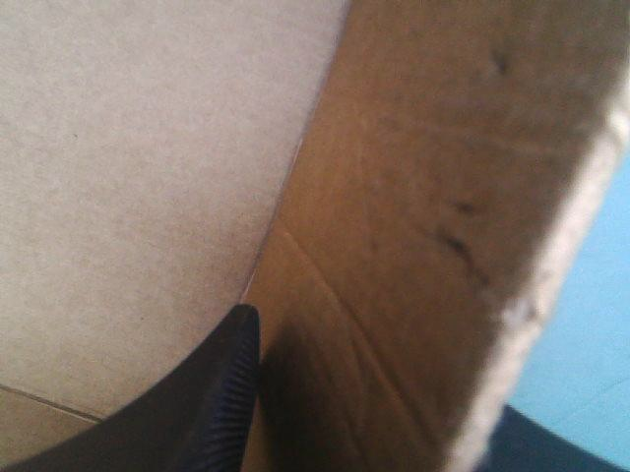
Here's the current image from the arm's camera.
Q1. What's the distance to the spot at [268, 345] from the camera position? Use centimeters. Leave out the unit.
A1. 12.6

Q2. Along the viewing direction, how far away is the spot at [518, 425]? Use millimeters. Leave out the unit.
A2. 72

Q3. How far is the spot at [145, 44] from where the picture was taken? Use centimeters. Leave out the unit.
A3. 14.2

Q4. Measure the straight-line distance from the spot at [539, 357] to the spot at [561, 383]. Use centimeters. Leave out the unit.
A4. 1.1

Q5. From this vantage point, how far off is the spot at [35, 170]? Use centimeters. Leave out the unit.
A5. 15.1

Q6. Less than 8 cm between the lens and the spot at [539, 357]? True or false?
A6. False

